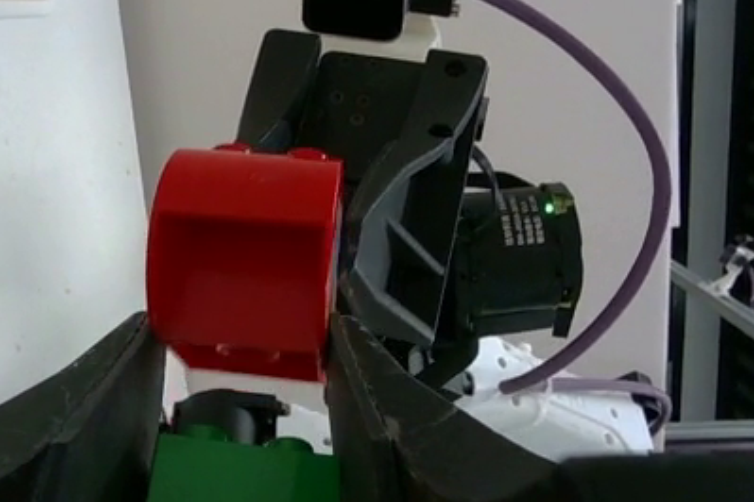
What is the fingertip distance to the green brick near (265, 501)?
4.7 centimeters

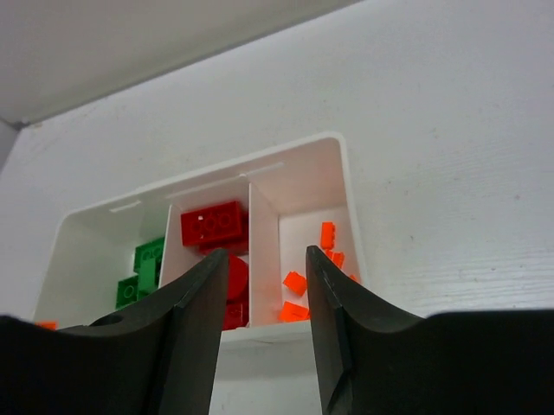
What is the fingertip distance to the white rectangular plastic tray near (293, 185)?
16.2 centimeters

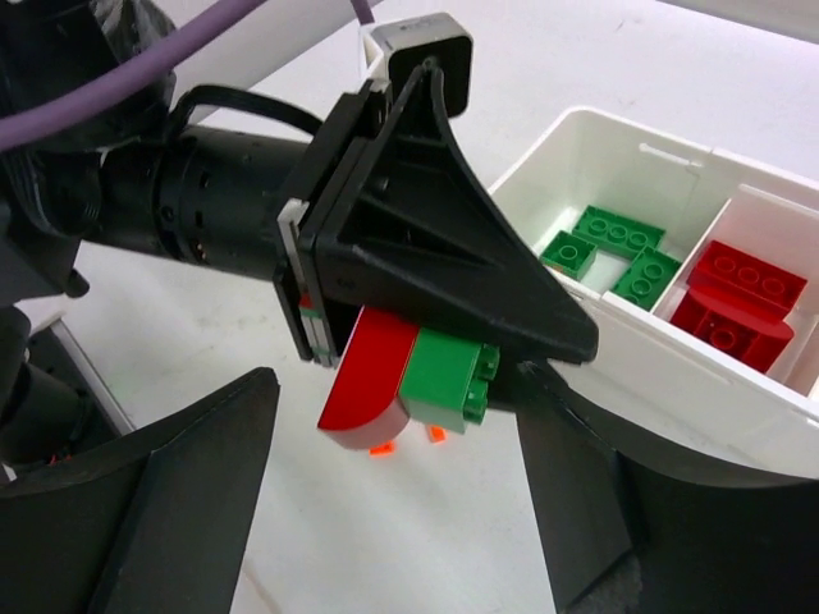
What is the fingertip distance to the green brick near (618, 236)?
30.9 centimeters

